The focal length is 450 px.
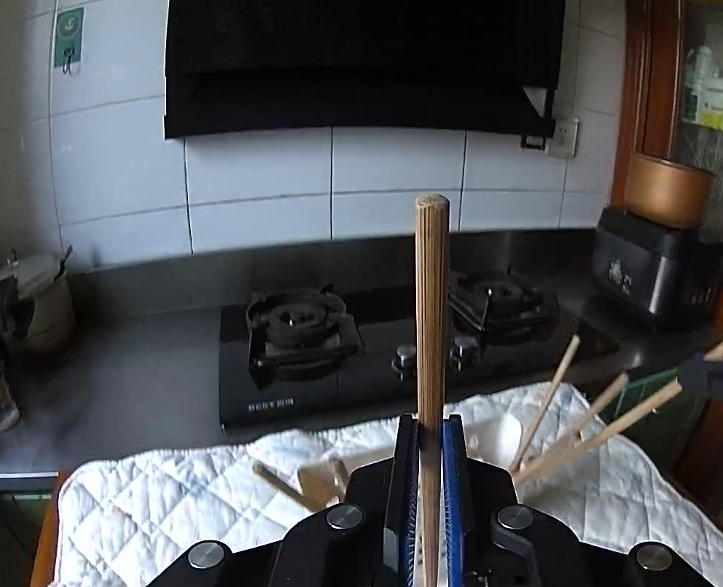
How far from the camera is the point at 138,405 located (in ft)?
2.152

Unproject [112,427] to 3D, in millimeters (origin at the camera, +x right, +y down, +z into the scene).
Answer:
(-396, 198, 603)

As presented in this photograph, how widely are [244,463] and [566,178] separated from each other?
1105 millimetres

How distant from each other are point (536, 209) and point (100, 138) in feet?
3.670

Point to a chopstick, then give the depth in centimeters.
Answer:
(429, 354), 11.3 centimeters

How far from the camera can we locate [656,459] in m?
0.899

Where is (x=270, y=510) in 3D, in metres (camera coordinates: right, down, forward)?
(-0.107, 0.234, 0.445)

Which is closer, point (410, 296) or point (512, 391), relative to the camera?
point (512, 391)

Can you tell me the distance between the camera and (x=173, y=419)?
0.627 metres

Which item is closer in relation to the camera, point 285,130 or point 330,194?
point 285,130

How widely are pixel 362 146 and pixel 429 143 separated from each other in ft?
0.538

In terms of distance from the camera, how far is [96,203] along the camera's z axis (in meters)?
0.876

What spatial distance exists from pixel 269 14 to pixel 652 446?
4.160 feet

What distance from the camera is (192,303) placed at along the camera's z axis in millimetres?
995

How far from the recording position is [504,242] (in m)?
1.152

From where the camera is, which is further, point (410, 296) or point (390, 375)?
point (410, 296)

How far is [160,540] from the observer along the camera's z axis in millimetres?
397

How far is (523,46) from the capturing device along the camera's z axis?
892 mm
